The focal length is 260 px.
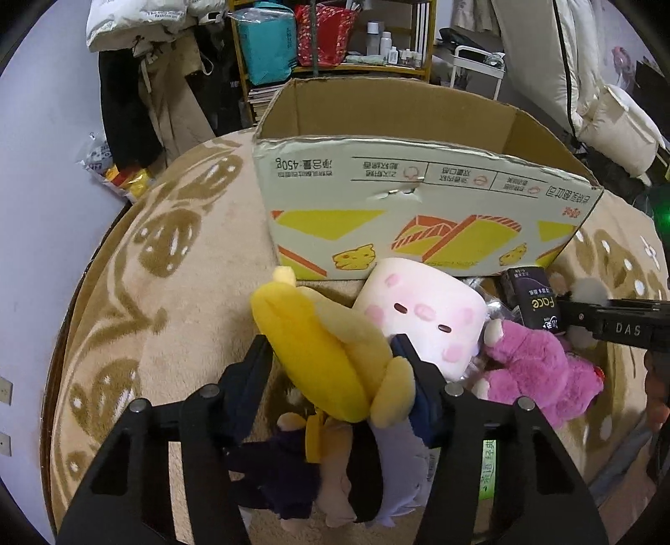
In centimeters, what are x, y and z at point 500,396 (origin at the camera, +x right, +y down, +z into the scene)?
(10.5, 7.6, 12.2)

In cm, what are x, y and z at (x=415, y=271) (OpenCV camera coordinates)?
(4.6, -0.1, 13.6)

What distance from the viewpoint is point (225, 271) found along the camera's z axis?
20.5 centimetres

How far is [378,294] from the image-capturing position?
138 mm

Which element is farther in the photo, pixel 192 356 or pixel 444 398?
pixel 192 356

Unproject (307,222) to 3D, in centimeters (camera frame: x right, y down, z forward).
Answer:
(-1.3, -2.8, 14.2)

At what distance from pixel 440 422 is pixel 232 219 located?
244 millimetres

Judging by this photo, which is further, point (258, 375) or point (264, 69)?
point (264, 69)

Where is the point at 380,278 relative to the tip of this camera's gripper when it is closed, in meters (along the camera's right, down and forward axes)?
(0.028, -0.032, 0.014)

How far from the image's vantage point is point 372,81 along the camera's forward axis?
18.3 cm

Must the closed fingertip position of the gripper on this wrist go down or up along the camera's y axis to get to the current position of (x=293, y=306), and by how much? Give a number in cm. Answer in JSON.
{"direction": "up", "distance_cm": 2.1}

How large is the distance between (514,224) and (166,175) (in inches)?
18.88

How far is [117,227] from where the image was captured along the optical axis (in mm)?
300

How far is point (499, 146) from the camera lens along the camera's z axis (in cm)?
22.4

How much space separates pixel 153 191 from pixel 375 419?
0.417 m

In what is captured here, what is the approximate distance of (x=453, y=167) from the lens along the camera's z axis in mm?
107

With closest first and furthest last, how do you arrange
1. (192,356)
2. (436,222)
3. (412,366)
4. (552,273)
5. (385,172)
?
(412,366) < (385,172) < (436,222) < (192,356) < (552,273)

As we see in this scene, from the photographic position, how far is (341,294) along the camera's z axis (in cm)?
18.8

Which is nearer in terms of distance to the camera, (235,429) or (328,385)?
(235,429)

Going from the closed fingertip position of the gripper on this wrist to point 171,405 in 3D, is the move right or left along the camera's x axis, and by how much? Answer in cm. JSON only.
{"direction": "left", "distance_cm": 5.4}

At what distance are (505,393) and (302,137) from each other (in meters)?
0.180

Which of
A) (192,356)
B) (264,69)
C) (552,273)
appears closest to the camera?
(192,356)

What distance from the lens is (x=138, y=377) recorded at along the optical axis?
15.6cm

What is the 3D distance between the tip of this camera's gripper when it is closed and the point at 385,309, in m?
0.033

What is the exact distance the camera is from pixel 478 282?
0.195m

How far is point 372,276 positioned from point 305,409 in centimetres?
9.3

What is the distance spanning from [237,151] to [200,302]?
10.08 inches
